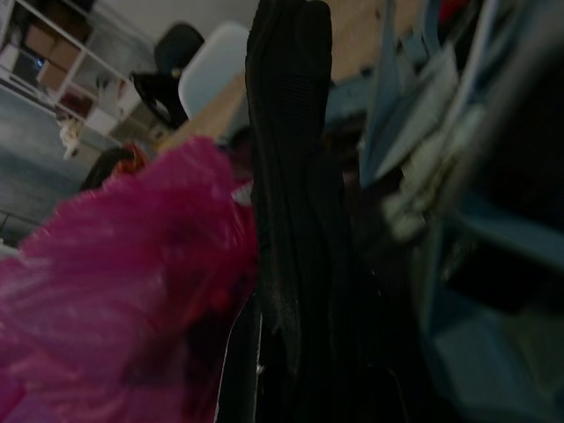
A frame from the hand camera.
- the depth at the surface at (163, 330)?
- 5.6 in
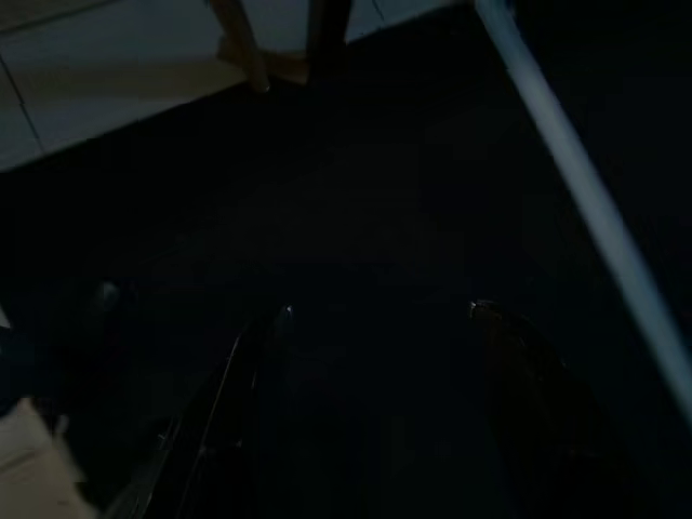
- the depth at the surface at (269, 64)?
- 28.7 in
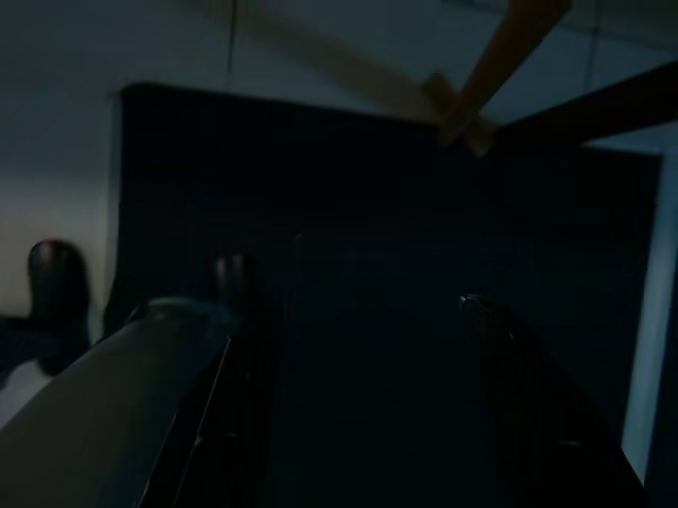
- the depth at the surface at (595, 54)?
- 28.8 in
